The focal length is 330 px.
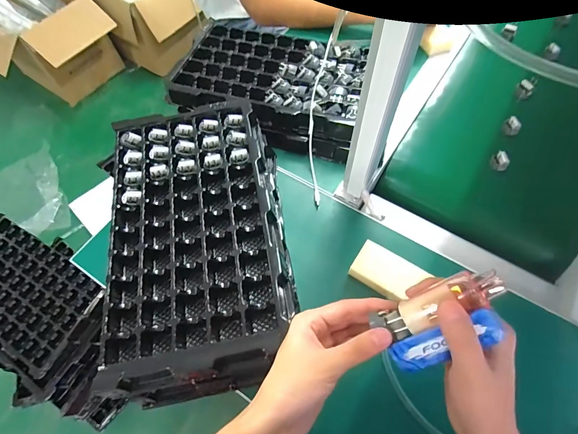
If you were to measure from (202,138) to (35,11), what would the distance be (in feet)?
4.89

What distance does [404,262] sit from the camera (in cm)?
43.9

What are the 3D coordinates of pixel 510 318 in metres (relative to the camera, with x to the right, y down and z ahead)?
(0.291, 0.132, 0.434)

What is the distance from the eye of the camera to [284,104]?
0.53m

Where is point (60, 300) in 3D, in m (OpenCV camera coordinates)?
(-0.486, 0.178, 0.703)

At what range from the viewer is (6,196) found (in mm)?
1428

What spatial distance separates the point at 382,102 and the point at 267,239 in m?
0.20

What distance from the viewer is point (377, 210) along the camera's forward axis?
0.53 meters

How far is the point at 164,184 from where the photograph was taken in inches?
17.84

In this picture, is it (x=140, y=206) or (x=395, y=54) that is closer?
(x=395, y=54)

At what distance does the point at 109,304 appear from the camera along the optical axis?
1.212 feet

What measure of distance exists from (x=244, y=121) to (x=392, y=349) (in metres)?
0.36

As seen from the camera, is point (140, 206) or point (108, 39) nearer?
point (140, 206)

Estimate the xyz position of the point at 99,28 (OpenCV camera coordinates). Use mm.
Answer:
(-834, -830, 1459)

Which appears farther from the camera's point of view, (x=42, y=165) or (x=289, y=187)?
(x=42, y=165)

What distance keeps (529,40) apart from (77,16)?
1.66m

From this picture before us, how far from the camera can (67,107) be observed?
163.1 cm

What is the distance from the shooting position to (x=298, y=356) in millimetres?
264

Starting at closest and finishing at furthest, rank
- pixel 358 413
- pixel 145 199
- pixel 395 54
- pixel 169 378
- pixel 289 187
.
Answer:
1. pixel 395 54
2. pixel 169 378
3. pixel 358 413
4. pixel 145 199
5. pixel 289 187

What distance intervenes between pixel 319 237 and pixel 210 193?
0.17m

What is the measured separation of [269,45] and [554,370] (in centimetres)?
65.8

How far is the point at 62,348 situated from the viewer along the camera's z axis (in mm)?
650

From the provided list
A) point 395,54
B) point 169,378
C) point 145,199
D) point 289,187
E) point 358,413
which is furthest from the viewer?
point 289,187
